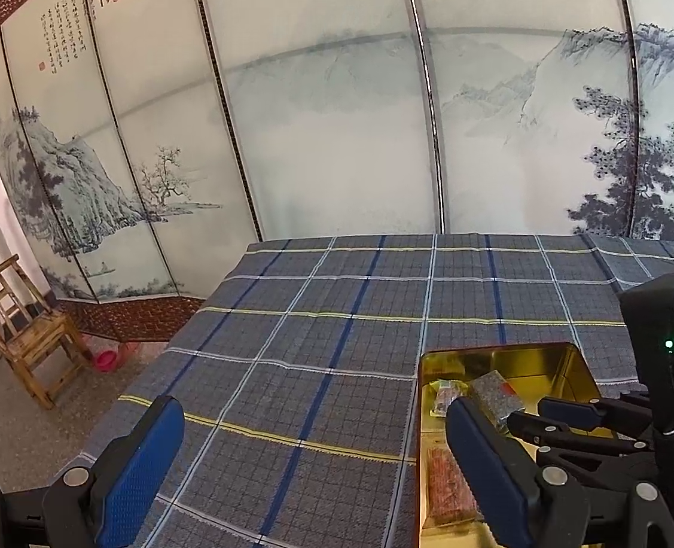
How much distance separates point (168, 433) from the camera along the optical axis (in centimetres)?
9.3

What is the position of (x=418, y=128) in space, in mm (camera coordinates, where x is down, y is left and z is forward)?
(-315, -178, 740)

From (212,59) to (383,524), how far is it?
0.959 m

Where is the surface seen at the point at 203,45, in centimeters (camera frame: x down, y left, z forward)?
(-57.6, 32.0, 74.7)

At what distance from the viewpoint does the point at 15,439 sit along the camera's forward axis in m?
1.100

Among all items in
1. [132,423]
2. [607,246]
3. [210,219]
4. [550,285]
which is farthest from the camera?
[210,219]

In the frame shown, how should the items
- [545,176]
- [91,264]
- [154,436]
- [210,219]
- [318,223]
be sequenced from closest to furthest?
[154,436] → [545,176] → [318,223] → [210,219] → [91,264]

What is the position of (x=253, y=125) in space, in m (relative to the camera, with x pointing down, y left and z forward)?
(-0.363, 0.196, 0.831)

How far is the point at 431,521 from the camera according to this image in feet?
0.761

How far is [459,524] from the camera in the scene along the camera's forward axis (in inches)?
9.04

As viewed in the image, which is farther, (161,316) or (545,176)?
(161,316)

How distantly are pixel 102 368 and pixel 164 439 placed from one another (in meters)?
1.825

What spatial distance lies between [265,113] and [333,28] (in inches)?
10.27

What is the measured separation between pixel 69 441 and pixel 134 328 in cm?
60.3

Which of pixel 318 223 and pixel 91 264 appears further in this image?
pixel 91 264

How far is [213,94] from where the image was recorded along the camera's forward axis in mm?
814

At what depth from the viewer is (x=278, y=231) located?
0.970 m

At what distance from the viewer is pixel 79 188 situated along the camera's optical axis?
3.676ft

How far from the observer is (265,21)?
0.684 metres

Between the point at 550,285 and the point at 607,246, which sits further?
the point at 607,246

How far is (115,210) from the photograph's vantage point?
1152mm

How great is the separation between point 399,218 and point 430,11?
19.19 inches

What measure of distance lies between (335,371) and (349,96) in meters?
0.598
